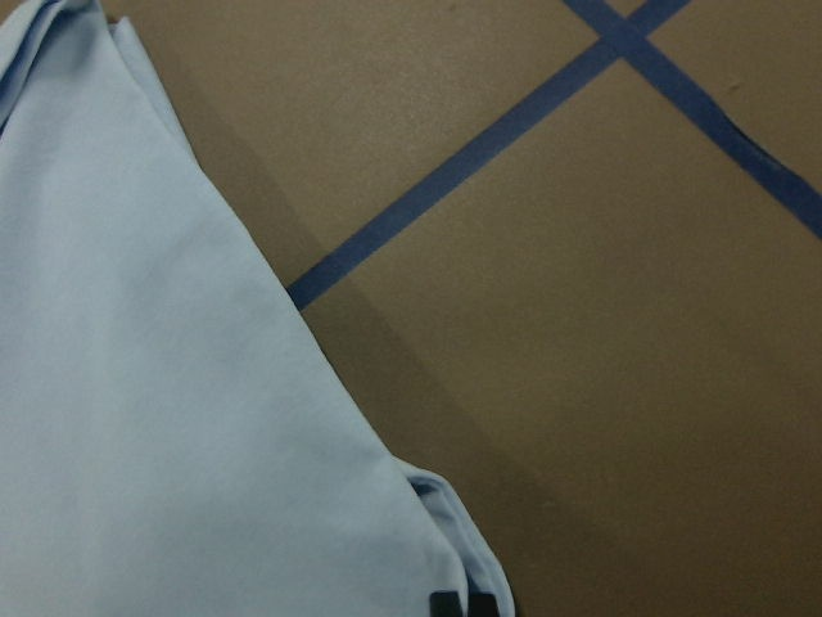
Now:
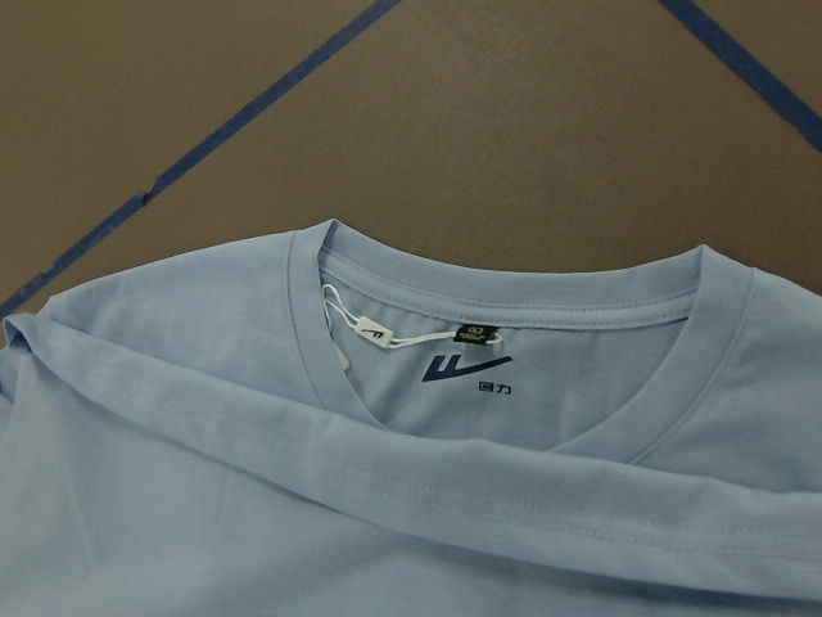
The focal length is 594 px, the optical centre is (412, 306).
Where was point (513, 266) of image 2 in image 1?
out of view
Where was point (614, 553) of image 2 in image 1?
out of view
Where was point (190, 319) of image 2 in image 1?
out of view
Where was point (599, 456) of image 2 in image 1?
out of view
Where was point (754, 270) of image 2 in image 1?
out of view
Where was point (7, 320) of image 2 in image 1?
out of view
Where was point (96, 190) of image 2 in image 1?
out of view
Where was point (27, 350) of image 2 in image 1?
out of view
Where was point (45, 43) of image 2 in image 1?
out of view
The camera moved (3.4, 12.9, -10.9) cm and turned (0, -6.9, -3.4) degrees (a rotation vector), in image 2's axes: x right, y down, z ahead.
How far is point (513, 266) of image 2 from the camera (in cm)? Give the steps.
In image 1: out of view, so can't triangulate
Depth ≈ 25.4 cm
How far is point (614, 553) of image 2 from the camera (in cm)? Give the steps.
In image 1: out of view, so can't triangulate
Depth ≈ 21.5 cm
